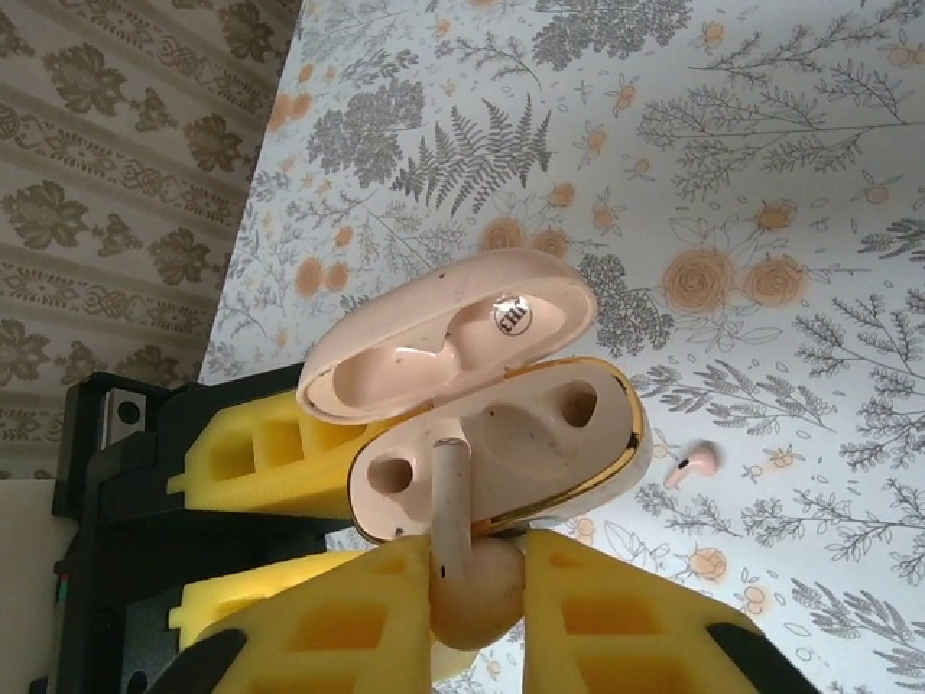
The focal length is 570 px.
Q: What are the coordinates, in centimeters, of the cream earbud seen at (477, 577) in a camera-centered frame with axes x right, y down, z forward?
A: (0.2, 3.4, 8.4)
Q: Measured from the camera, what are the coordinates of the orange rose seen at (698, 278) along x right, y down, z forward? Please use centimeters.
A: (14.0, -4.1, 33.9)
